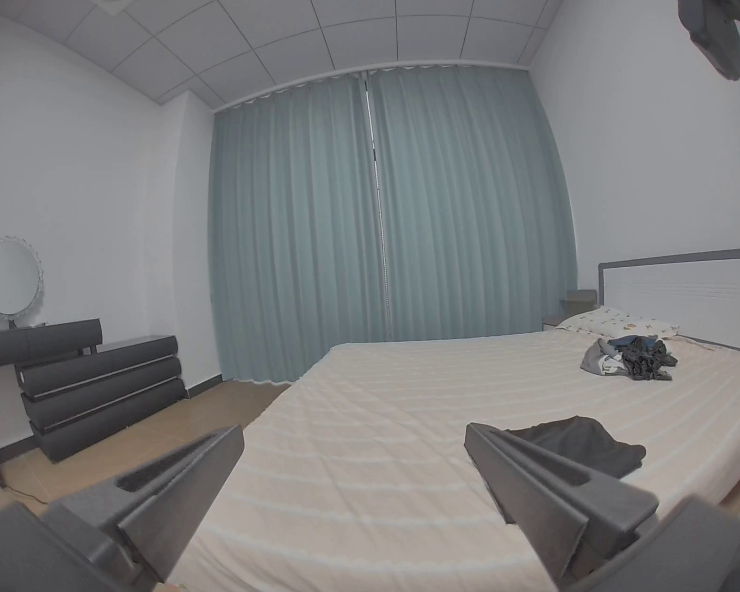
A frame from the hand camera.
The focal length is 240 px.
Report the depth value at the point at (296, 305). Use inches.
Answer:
~77.2 in
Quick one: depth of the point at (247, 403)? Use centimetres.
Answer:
~158.1 cm
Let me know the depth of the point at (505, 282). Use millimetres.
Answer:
~1806 mm
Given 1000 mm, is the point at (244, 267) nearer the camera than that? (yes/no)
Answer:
No
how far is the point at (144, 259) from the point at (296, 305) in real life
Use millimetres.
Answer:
~1418 mm
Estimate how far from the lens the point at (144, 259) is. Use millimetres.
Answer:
~1585 mm
